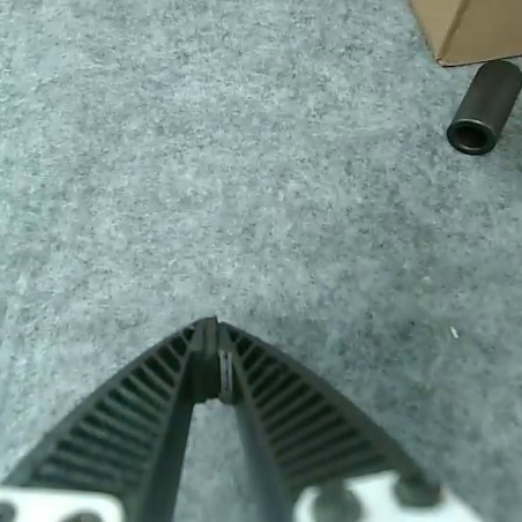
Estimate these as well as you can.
Prompt: What's the actual width across the corner sleeve @ x=484, y=106? (in mm)
Response: 17

Prompt: The corner sleeve @ x=484, y=106 is how far from the camera? (in mm)
Response: 193

Prompt: Give me a length estimate for the corner sleeve @ x=484, y=106. (in mm)
Response: 39

